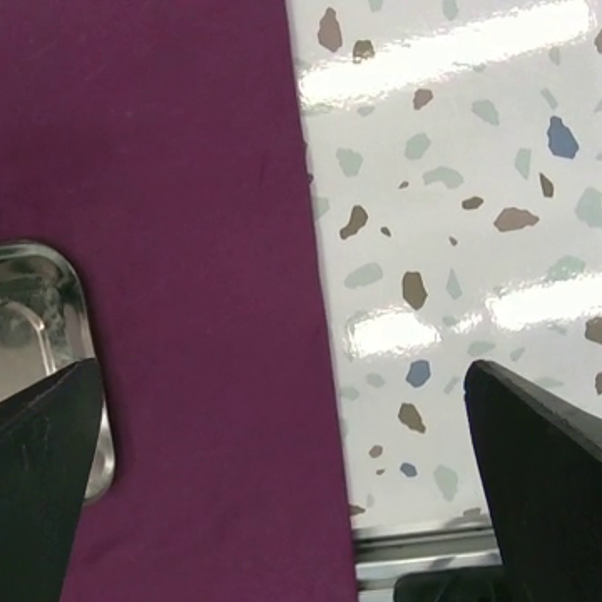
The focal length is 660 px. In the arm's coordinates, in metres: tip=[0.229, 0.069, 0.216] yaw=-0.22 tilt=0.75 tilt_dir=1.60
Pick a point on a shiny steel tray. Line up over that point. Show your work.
Shiny steel tray: pixel (10, 303)
Spot straight below the gripper: (374, 272)
Gap right in the image ≈ -0.215 m
Gap up in the image ≈ -0.024 m
Image right, in the arm's axes = (cos(yaw), sin(yaw)) = (cos(-0.22), sin(-0.22)) = (0.976, -0.218)
Image up, in the arm's axes = (-sin(yaw), cos(yaw)) = (0.218, 0.976)
Move = gap right × image right + gap up × image up = -0.215 × (0.976, -0.218) + (-0.024) × (0.218, 0.976) = (-0.215, 0.023) m
Goal = tip + move = (0.229, 0.069) + (-0.215, 0.023) = (0.014, 0.092) m
Distance to move = √((-0.215)² + 0.023²) = 0.216 m
Lined up already (within 0.02 m)? 0.216 ≥ 0.02, so no
